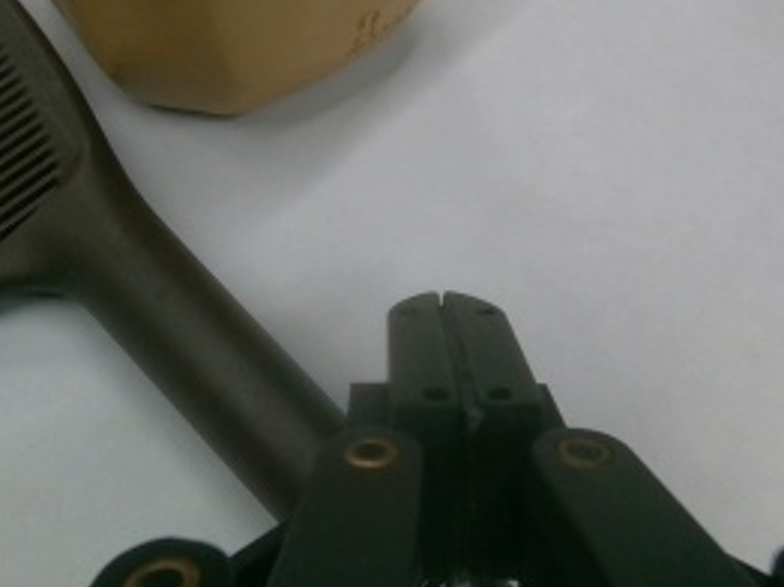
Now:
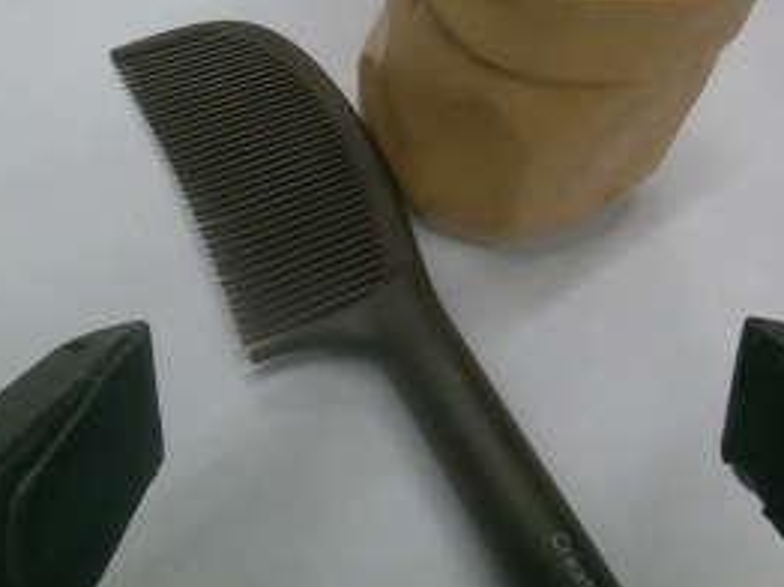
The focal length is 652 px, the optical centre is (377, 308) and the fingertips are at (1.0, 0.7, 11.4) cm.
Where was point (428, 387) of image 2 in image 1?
[133, 315]
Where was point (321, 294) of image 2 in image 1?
out of view
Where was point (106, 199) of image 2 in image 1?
out of view
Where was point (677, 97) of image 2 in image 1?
out of view
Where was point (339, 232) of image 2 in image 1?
out of view
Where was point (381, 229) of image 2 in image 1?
[43, 116]
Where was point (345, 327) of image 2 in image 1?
[10, 266]
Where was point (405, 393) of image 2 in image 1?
[113, 326]
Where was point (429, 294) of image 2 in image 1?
[124, 189]
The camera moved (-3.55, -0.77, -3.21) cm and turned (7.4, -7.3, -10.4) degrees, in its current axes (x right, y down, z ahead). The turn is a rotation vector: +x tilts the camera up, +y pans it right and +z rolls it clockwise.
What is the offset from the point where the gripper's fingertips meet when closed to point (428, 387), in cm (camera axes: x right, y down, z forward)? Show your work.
Match in image 1: (133, 315)
Lens distortion: small
With the camera's turn undone = (133, 315) rotated by (-7.4, 7.3, 10.4) degrees = (218, 362)
Shift in x = 218 - 428 = -210 px
Pixels from centre = 218 - 377 = -159 px
Depth = (focal length · move right - pixels from centre · move ahead) / shift = (652 · (-3.55) - (-159) · (-3.21)) / (-210) = (-2314.6 - 510.39) / (-210) = -2824.99 / (-210) = 13.5 cm
Right of the camera = (x - centre x) · depth / focal length = (428 - 377) · 13.5 / 652 = 1.1 cm
Down from the camera = (y - centre y) · depth / focal length = (387 - 308) · 13.5 / 652 = 1.6 cm
Offset = (right, down, depth) - fingertips = (1.1, 1.6, 13.5) - (1.0, 0.7, 11.4) = (0.1, 0.9, 2.1) cm
Between the fingers? no
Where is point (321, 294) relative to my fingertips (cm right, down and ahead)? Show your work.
Match in image 1: out of view, so can't triangulate
Depth by eye ≈ 14.9 cm
Right of the camera = (x - centre x) · depth / focal length = (321 - 377) · 14.9 / 652 = -1.3 cm
Down from the camera = (y - centre y) · depth / focal length = (294 - 308) · 14.9 / 652 = -0.3 cm
Offset = (right, down, depth) - fingertips = (-1.3, -0.3, 14.9) - (1.0, 0.7, 11.4) = (-2.3, -1.0, 3.5) cm
Between the fingers? no
